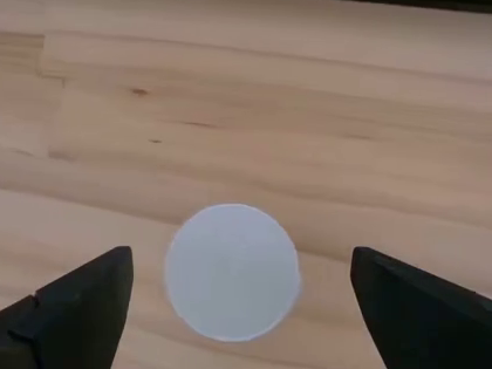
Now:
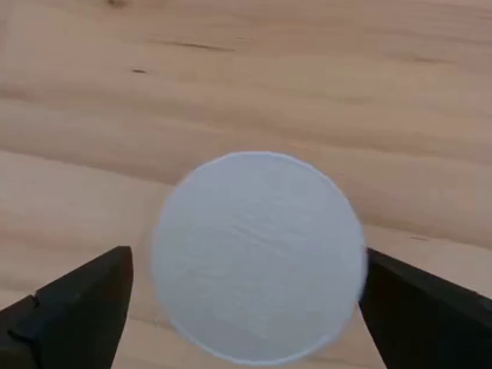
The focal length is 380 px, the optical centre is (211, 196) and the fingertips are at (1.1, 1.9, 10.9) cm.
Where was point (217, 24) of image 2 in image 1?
[215, 109]
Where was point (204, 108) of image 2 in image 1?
[203, 169]
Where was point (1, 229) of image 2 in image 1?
[44, 257]
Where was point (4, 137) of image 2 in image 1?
[52, 187]
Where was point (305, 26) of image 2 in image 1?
[279, 112]
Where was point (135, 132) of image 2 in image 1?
[151, 186]
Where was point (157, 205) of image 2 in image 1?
[167, 240]
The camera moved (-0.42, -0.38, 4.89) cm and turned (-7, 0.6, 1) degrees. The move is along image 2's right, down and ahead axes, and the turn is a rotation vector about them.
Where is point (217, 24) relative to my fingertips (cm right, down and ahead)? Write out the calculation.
Same point in image 1: (215, 109)
Lens distortion: small
With the camera's turn undone = (215, 109) rotated by (7, -0.6, -1) degrees = (209, 58)
Shift in y = 58 − 24 = 34 px
Pixels from centre = 58 − 196 = -138 px
Depth = (focal length × move down − pixels from centre × move ahead) ÷ shift = (380 × (-0.38) − (-138) × 4.89) ÷ 34 = (-144.4 − (-674.82)) ÷ 34 = 530.42 ÷ 34 = 15.6 cm
Right of the camera = (x − centre x) × depth ÷ focal length = (217 − 211) × 15.6 ÷ 380 = 0.2 cm
Down from the camera = (y − centre y) × depth ÷ focal length = (24 − 196) × 15.6 ÷ 380 = -7.1 cm
Offset = (right, down, depth) − fingertips = (0.2, -7.1, 15.6) − (1.1, 1.9, 10.9) = (-0.9, -9.0, 4.7) cm
Between the fingers? no
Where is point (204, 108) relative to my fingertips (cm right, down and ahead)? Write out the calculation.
Same point in image 1: (203, 169)
Lens distortion: small
With the camera's turn undone = (203, 169) rotated by (7, -0.6, -1) degrees = (198, 122)
Shift in y = 122 − 108 = 14 px
Pixels from centre = 122 − 196 = -74 px
Depth = (focal length × move down − pixels from centre × move ahead) ÷ shift = (380 × (-0.38) − (-74) × 4.89) ÷ 14 = (-144.4 − (-361.86)) ÷ 14 = 217.46 ÷ 14 = 15.5 cm
Right of the camera = (x − centre x) × depth ÷ focal length = (204 − 211) × 15.5 ÷ 380 = -0.3 cm
Down from the camera = (y − centre y) × depth ÷ focal length = (108 − 196) × 15.5 ÷ 380 = -3.6 cm
Offset = (right, down, depth) − fingertips = (-0.3, -3.6, 15.5) − (1.1, 1.9, 10.9) = (-1.4, -5.5, 4.6) cm
Between the fingers? no
